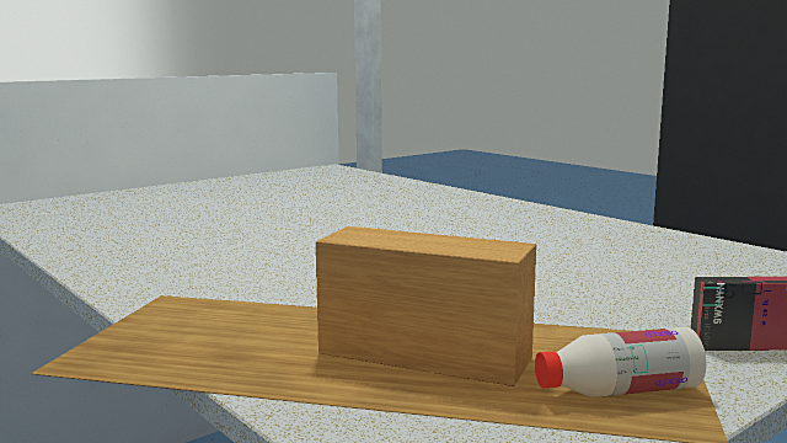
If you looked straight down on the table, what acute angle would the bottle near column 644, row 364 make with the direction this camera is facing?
about 79°
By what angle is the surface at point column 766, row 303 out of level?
about 90°
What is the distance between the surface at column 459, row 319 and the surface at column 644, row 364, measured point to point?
about 159 millimeters
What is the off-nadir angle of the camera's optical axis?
about 77°
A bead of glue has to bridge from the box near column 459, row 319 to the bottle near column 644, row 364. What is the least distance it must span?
about 17 millimeters
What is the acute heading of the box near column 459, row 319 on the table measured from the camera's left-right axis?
about 23°
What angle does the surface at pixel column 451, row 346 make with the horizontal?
about 90°
